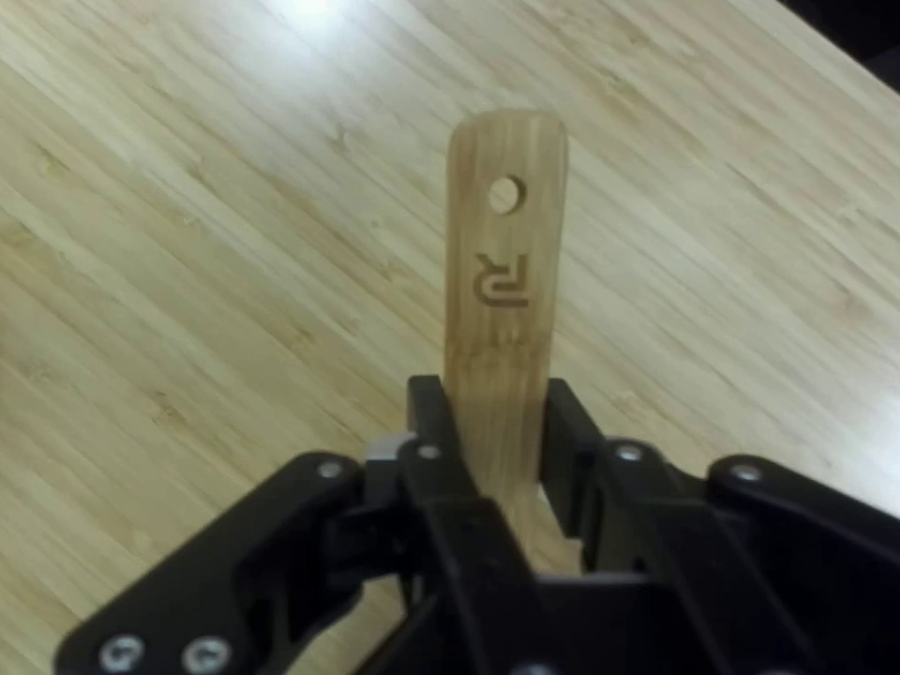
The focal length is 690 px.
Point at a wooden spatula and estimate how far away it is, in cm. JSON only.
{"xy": [505, 162], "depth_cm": 14.0}
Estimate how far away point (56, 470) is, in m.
0.229
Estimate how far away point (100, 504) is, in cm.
22.8
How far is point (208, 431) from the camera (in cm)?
22.4
